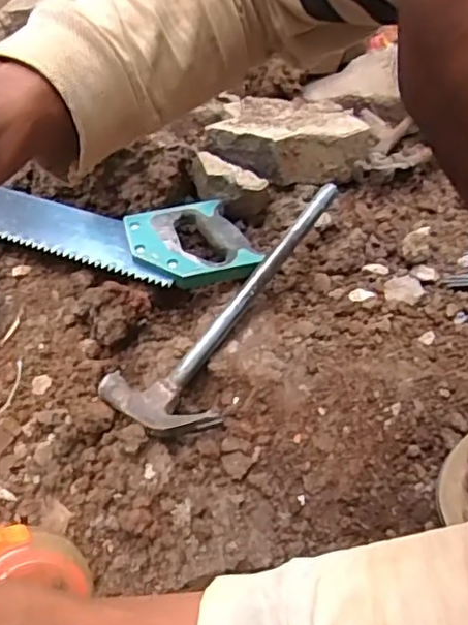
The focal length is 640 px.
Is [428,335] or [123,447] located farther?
[428,335]

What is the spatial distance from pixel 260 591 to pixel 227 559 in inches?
8.39

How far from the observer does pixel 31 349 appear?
0.665 m

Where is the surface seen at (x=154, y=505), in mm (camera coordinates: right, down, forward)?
(-70, 171, 557)

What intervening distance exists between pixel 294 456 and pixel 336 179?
1.173ft

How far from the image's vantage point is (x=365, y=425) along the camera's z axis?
59.8cm

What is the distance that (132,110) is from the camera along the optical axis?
35.5 cm

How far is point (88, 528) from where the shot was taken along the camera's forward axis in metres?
0.560

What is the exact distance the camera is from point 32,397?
639 millimetres

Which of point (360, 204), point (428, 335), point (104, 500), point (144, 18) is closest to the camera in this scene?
point (144, 18)

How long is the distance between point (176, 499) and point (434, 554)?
28.6 cm

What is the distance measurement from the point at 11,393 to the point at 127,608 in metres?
0.357

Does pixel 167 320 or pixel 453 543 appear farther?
pixel 167 320

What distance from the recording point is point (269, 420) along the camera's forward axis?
59.4 cm

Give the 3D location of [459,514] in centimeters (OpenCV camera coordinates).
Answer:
(19.0, 17.2, 54.0)

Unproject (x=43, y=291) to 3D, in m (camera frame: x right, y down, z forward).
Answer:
(-0.212, -0.023, 0.707)

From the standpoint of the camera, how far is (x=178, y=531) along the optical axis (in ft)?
1.788

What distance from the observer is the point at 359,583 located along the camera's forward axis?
12.57 inches

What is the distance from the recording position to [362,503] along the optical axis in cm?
57.6

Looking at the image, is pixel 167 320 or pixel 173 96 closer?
pixel 173 96

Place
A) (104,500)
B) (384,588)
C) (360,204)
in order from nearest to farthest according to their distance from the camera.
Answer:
(384,588)
(104,500)
(360,204)

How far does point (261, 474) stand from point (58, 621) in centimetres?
27.0

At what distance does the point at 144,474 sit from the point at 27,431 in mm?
130
